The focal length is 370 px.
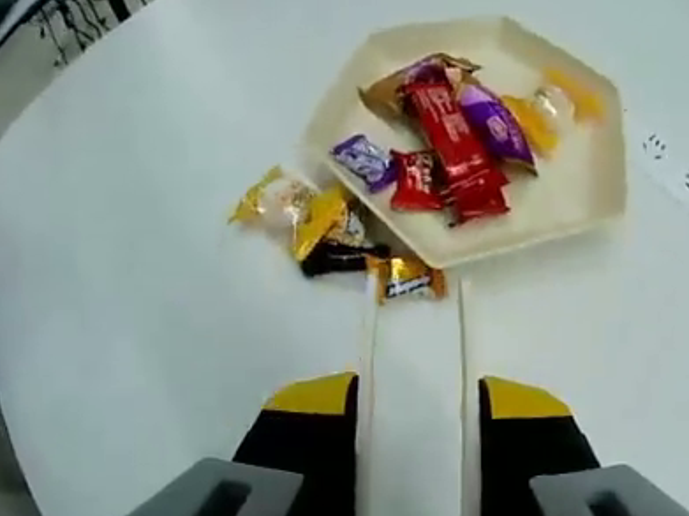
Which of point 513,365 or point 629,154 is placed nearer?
point 513,365

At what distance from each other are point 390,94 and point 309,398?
0.207 meters

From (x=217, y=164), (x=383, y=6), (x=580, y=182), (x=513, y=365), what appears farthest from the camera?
(x=383, y=6)

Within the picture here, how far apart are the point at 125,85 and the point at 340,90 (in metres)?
0.291

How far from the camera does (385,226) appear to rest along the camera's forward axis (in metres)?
0.215

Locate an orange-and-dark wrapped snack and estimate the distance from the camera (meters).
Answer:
[407, 280], 0.194 meters

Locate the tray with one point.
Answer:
(591,187)

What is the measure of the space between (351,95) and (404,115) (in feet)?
0.132

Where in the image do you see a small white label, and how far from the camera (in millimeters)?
[675,168], 193 millimeters

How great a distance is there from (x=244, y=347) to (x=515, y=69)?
27.8 cm

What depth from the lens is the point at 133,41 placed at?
0.392 meters

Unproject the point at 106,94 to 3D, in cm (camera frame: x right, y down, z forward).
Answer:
(-29.6, -17.8, 34.7)

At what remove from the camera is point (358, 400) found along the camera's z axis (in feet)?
0.310

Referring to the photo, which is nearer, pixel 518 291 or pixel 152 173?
pixel 518 291

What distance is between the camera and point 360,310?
20.4 cm

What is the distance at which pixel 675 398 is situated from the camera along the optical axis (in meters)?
0.143

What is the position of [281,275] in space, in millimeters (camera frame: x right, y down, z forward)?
(-38, 11, 220)

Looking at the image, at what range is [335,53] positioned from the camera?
0.960 ft

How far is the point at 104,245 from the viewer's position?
257 mm

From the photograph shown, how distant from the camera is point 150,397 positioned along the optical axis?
205 millimetres
